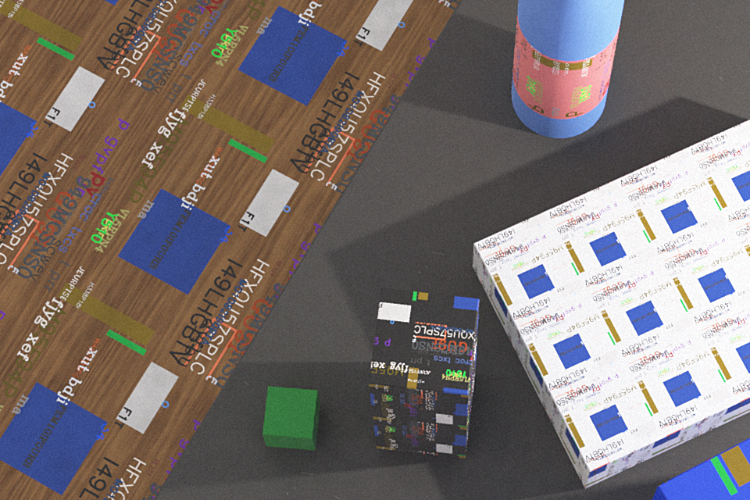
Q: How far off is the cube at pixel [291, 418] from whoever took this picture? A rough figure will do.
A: 1.6 m
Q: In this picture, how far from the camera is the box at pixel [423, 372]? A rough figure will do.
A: 1.4 m
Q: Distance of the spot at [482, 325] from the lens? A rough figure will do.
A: 1.7 m
